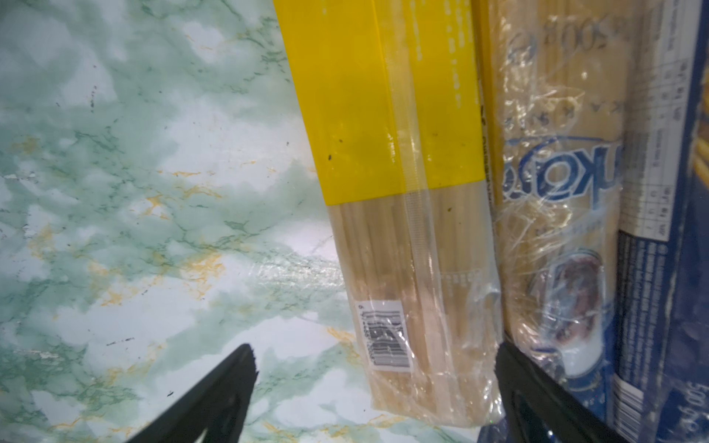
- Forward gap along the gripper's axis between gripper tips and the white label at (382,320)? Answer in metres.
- approx. 0.023 metres
